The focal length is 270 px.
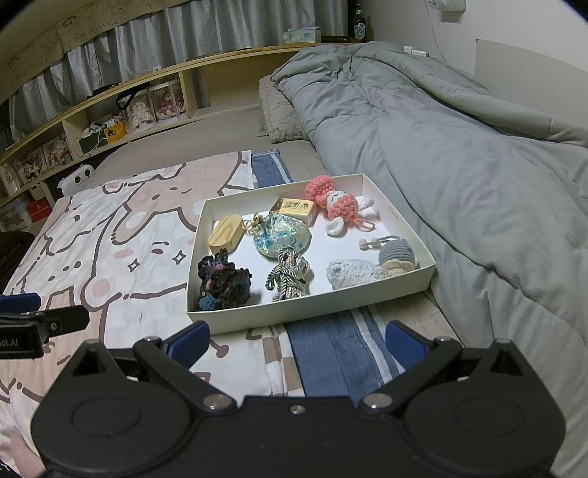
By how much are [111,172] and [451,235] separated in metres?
1.077

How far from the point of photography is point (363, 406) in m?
0.053

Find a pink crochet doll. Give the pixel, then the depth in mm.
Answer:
(336, 206), 444 mm

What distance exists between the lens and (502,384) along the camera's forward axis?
2.02 inches

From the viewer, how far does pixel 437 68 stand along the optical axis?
65.4 centimetres

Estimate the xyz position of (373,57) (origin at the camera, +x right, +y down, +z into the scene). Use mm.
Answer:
(259, -701, 763)

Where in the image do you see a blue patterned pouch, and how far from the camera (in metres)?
[281,235], 0.411 metres

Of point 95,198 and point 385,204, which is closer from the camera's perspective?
point 385,204

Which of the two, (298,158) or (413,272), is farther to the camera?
(298,158)

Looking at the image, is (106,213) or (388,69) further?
(388,69)

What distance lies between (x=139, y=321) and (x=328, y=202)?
0.359m

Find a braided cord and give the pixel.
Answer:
(290,274)

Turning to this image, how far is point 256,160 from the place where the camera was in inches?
27.53

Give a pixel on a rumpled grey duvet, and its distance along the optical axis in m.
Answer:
(459, 147), 0.379 m

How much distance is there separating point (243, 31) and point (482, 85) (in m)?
1.189

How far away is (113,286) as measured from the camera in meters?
0.402

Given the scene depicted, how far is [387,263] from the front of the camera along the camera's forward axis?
1.126 feet

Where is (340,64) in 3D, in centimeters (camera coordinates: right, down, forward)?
(14.0, -66.9, 78.3)

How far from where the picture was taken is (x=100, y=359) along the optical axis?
0.207 ft

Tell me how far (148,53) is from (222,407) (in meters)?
1.719

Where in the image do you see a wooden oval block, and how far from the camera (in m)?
(225, 232), 0.447 m

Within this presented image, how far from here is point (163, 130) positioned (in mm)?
1110

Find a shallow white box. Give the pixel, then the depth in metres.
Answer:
(294,313), 0.320 metres
